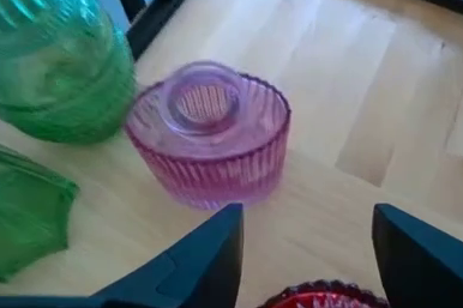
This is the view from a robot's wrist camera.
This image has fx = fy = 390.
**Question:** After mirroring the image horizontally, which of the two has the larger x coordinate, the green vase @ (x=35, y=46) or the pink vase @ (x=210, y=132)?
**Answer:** The green vase

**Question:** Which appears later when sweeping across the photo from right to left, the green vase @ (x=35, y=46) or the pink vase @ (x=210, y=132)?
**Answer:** The green vase

